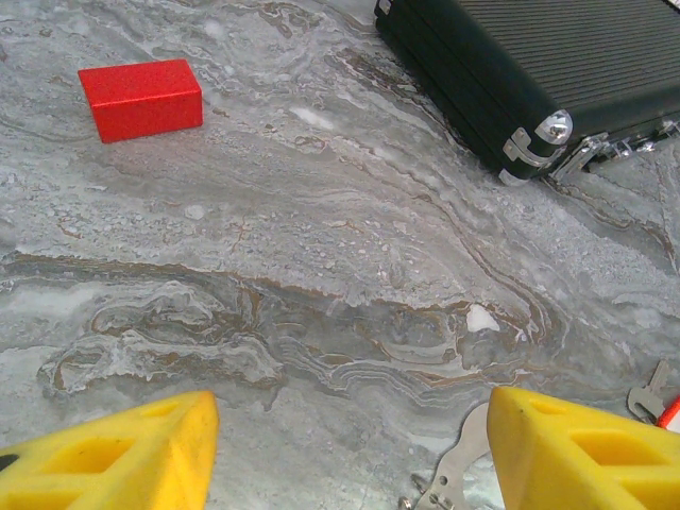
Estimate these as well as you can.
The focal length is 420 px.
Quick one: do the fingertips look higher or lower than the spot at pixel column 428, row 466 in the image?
Higher
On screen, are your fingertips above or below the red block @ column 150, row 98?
Below
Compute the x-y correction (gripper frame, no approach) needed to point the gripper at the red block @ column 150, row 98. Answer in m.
Left 0.113 metres, then up 0.051 metres
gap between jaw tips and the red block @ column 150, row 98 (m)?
About 0.217 metres
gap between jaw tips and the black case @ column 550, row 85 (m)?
About 0.265 metres
